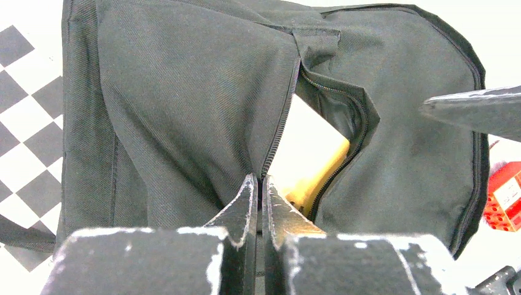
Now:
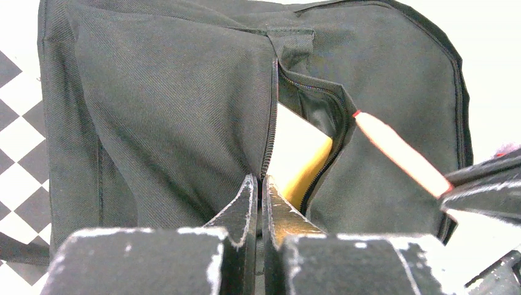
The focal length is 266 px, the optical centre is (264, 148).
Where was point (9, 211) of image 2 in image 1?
[10, 192]
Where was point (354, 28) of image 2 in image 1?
[382, 31]
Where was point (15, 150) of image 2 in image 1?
[21, 130]
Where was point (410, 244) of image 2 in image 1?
on the gripper
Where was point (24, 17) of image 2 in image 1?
out of view
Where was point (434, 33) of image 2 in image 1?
[459, 43]
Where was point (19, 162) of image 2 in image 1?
[25, 143]
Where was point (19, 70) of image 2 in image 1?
[32, 48]
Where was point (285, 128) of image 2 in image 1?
[309, 127]
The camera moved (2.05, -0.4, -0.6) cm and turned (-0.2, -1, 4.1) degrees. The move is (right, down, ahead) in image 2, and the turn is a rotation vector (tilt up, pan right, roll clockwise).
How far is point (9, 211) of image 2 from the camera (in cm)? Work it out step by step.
In image 1: (10, 192)
Lens distortion: small
Corrected for the turn = (10, 192) rotated by (0.2, 1, -4.1) degrees = (23, 208)
Parallax in x = 23 - 9 = 14 px
Pixels from centre = 23 - 264 = -241 px
Depth = (focal length * move right - pixels from centre * move ahead) / parallax = (266 * 2.05 - (-241) * (-0.6)) / 14 = (545.3 - 144.6) / 14 = 400.7 / 14 = 28.6 cm
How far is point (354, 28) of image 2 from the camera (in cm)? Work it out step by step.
In image 1: (382, 31)
Lens distortion: small
Corrected for the turn = (382, 31) rotated by (0.2, 1, -4.1) degrees = (379, 21)
Parallax in x = 379 - 354 = 25 px
Pixels from centre = 379 - 264 = 115 px
Depth = (focal length * move right - pixels from centre * move ahead) / parallax = (266 * 2.05 - 115 * (-0.6)) / 25 = (545.3 - (-69)) / 25 = 614.3 / 25 = 24.6 cm
